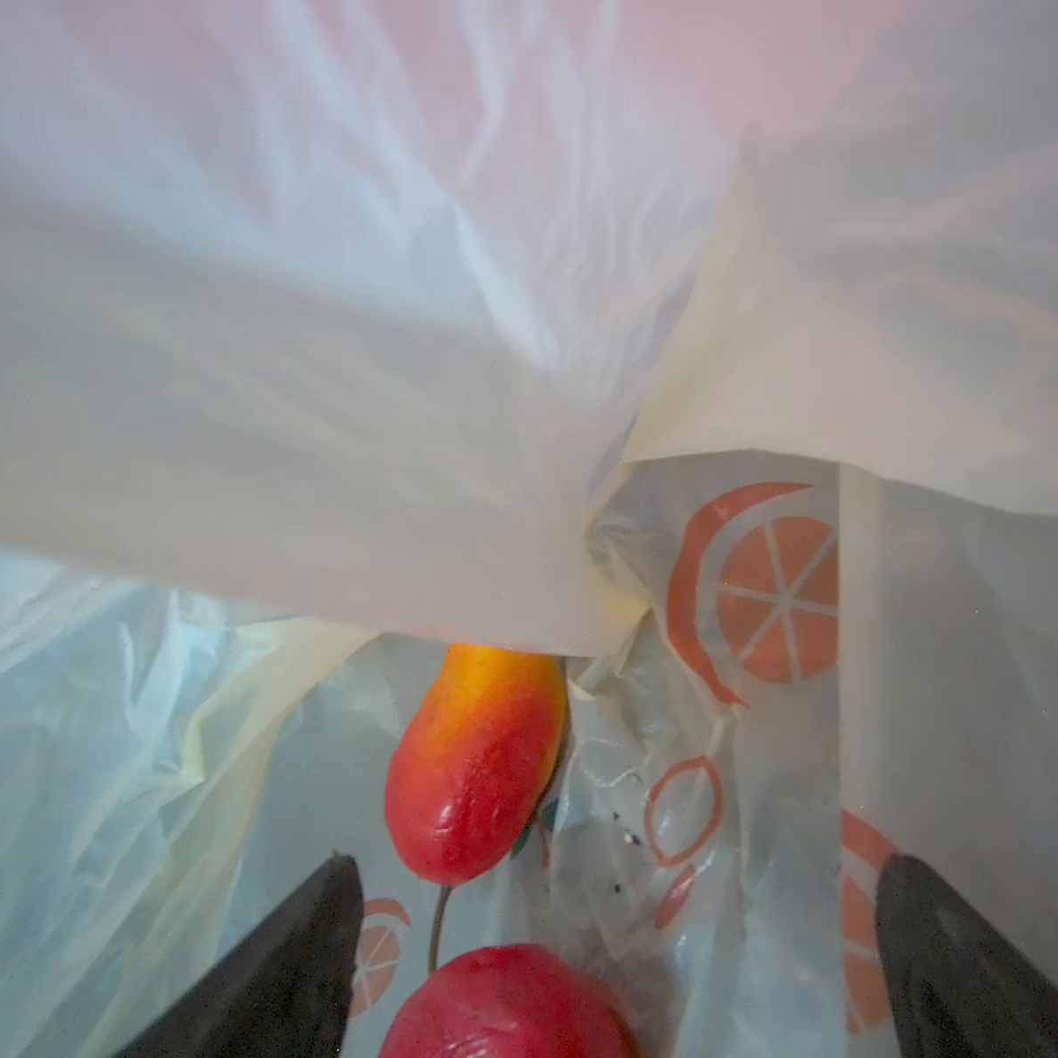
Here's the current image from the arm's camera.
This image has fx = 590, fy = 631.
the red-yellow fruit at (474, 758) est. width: 1.9 in
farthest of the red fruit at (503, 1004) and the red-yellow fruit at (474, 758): the red-yellow fruit
